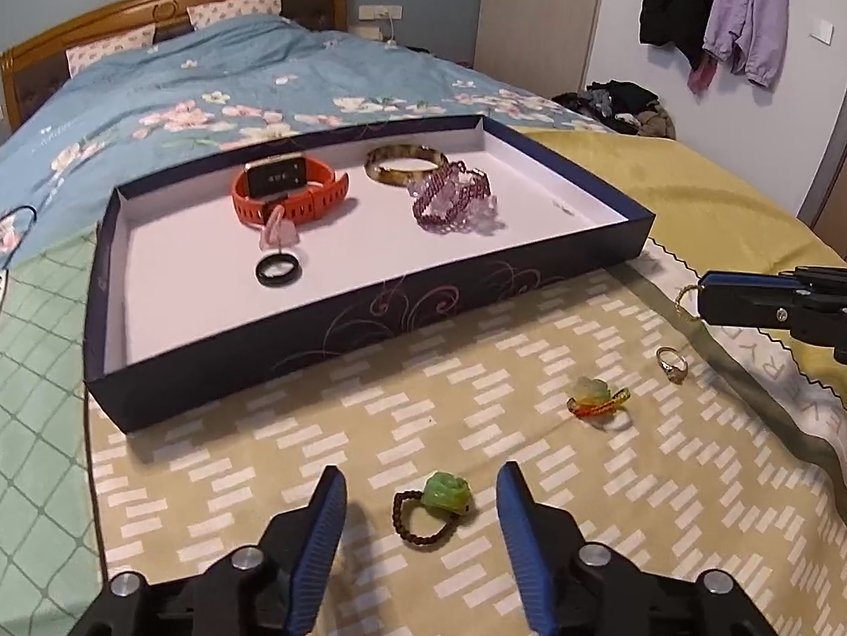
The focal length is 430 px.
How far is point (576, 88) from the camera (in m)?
1.689
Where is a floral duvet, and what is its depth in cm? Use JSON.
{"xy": [279, 69], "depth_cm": 98.1}
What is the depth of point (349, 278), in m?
0.205
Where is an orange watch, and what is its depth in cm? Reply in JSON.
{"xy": [321, 189], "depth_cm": 22.7}
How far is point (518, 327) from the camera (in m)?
0.193
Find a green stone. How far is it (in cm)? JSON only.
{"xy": [445, 490], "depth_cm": 12.8}
